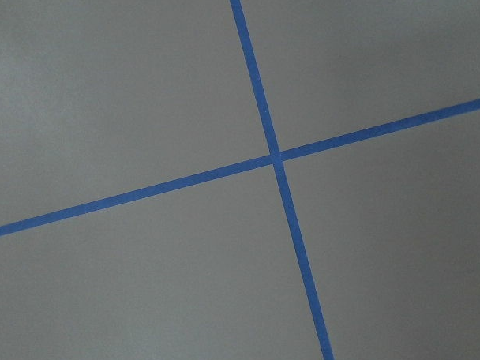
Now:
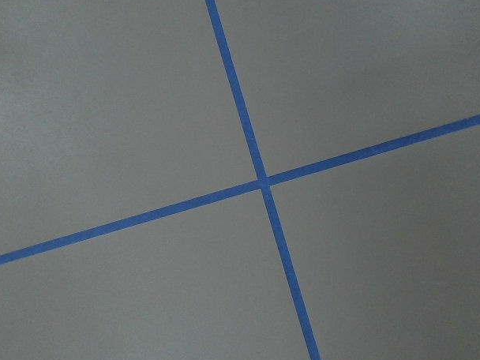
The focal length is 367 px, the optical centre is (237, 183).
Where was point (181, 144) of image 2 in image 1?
[190, 114]
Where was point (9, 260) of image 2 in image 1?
[7, 233]
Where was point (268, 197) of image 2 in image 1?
[281, 174]
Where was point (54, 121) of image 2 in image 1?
[55, 87]
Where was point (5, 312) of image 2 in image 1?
[1, 286]
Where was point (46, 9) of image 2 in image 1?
out of view
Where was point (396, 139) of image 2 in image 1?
[419, 115]
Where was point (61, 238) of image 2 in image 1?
[61, 210]
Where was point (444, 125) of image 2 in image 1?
[470, 102]
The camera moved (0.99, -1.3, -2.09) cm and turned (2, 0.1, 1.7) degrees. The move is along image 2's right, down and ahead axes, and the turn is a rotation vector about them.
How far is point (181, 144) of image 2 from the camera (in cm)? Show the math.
Same point in image 1: (190, 114)
Lens distortion: small
Without the rotation = (190, 114) rotated by (-2, -0.1, -1.7) degrees = (188, 129)
Parallax in y = 129 − 144 = -15 px
Pixels from centre = 129 − 183 = -54 px
Depth = (focal length × move down − pixels from centre × move ahead) ÷ parallax = (367 × (-1.3) − (-54) × (-2.09)) ÷ (-15) = (-477.1 − 112.86) ÷ (-15) = -589.96 ÷ (-15) = 39.3 cm
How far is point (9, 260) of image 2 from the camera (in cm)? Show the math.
Same point in image 1: (7, 233)
Lens distortion: small
Without the rotation = (7, 233) rotated by (-2, -0.1, -1.7) degrees = (7, 253)
Parallax in y = 253 − 260 = -7 px, too small to triangulate
Depth by eye ≈ 41.3 cm
